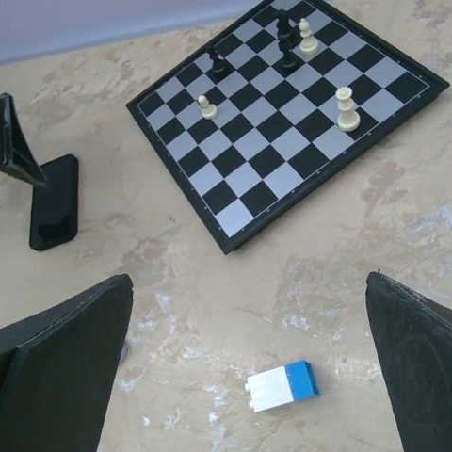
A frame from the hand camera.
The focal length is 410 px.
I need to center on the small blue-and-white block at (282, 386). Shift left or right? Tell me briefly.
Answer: Hmm, right.
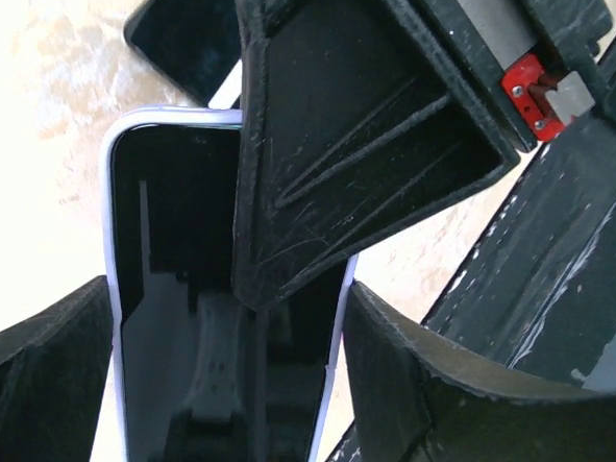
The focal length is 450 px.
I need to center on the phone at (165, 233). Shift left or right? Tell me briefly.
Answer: Hmm, left.
